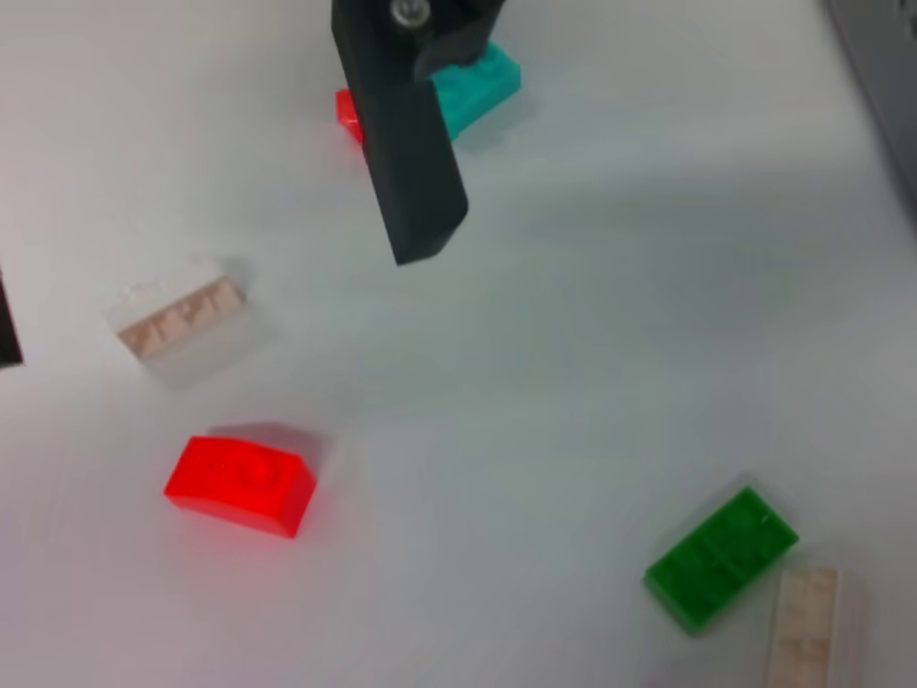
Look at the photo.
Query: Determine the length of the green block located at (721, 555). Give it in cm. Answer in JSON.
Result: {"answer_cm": 3.3}
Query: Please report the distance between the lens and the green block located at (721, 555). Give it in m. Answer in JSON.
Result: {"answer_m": 0.196}
